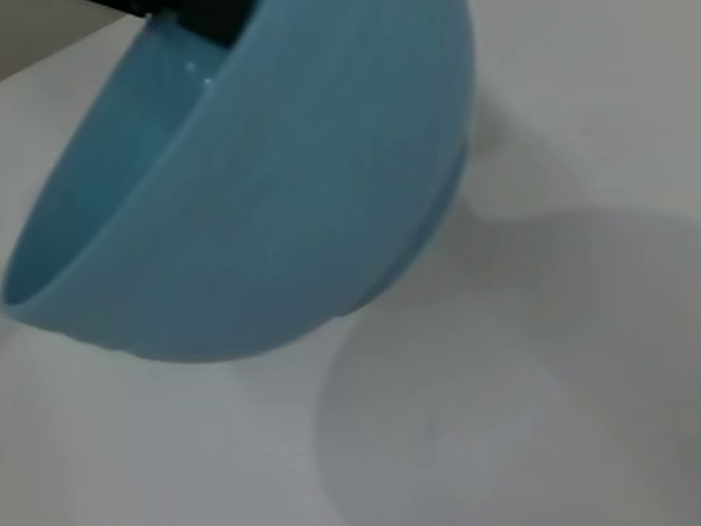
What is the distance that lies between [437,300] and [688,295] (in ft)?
0.274

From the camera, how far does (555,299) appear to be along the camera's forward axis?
1.274 ft

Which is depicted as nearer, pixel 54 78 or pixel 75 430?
pixel 75 430

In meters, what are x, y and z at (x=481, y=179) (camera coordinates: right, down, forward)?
(0.050, -0.032, 0.443)

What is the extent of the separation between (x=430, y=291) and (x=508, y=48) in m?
0.141

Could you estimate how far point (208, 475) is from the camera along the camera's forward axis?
0.385 metres

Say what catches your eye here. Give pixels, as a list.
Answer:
- bowl (276, 139)

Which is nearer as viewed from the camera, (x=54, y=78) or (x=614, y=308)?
(x=614, y=308)

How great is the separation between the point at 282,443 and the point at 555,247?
117 millimetres

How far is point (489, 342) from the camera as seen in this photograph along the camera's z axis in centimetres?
38.4

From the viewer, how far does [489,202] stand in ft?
1.417

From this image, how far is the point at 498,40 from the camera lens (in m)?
0.503

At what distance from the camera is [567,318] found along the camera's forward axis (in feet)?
1.252

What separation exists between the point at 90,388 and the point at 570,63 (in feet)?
0.765

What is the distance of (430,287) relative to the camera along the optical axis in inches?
16.16

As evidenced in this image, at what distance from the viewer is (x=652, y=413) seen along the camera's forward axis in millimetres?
346

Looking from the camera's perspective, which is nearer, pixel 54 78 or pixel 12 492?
pixel 12 492

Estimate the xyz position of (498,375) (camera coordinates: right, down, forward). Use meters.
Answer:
(0.048, 0.036, 0.374)
